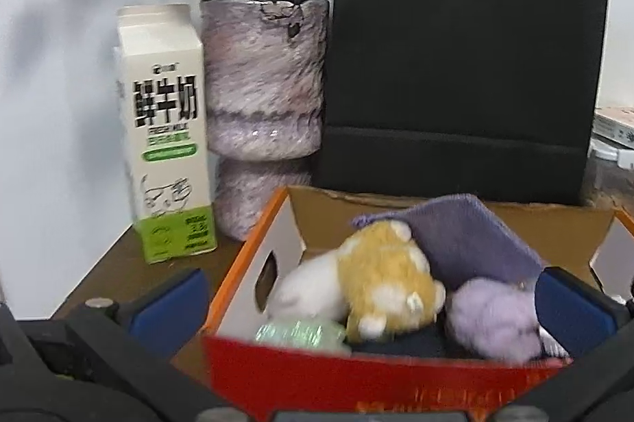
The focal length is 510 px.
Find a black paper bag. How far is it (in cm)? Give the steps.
Pixel: (465, 48)
Edge pixels: (327, 47), (599, 75)
Apparent size = sqrt((599 - 327)^2 + (75 - 47)^2) = 273 px
Real size: about 25.2 cm
Depth = focal length * real size / apparent size = 510 * 25.2 / 273 = 47.1 cm
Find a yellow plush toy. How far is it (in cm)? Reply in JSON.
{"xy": [393, 296], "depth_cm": 29.3}
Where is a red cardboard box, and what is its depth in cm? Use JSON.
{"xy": [602, 246], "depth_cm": 46.8}
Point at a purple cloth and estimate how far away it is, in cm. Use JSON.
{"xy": [465, 240], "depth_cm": 33.4}
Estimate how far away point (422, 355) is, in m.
0.318
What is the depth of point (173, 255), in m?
0.457
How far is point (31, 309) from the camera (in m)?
0.685
